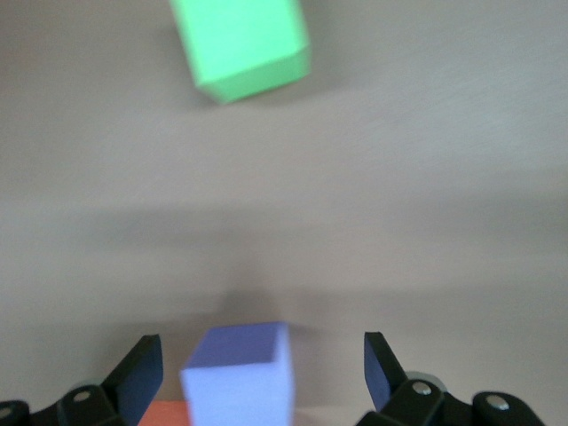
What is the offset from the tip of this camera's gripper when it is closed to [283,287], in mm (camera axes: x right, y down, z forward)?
(9, -4, 96)

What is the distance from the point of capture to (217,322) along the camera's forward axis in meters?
0.27

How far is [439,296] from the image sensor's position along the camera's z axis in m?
0.25

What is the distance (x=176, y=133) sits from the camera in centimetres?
25.2

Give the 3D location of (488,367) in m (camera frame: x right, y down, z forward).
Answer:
(0.152, 0.116, 0.256)

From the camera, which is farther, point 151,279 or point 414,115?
point 151,279

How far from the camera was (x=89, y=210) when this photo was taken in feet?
0.87

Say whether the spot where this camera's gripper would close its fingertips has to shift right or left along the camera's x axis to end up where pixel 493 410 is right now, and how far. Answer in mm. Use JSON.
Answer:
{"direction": "right", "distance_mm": 67}

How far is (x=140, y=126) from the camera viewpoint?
25.4cm

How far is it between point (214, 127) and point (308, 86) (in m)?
0.07

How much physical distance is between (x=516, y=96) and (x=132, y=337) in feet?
1.10

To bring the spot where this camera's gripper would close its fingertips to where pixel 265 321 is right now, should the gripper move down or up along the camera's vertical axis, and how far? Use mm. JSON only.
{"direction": "down", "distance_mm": 23}

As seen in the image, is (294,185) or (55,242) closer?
(294,185)

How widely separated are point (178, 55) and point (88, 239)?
15.7cm

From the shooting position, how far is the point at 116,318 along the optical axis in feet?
0.90

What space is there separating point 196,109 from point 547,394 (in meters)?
0.34

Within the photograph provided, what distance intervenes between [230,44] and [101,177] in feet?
0.49

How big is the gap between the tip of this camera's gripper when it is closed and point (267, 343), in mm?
71

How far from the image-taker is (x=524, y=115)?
232 millimetres

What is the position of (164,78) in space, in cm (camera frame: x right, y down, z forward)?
(-8.8, -9.8, 24.7)

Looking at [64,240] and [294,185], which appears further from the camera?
[64,240]

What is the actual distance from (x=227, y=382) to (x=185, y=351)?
0.260 feet

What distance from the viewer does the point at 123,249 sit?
0.27 meters

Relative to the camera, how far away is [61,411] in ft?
0.32

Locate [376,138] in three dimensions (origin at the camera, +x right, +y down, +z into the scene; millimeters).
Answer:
(64, -53, 242)
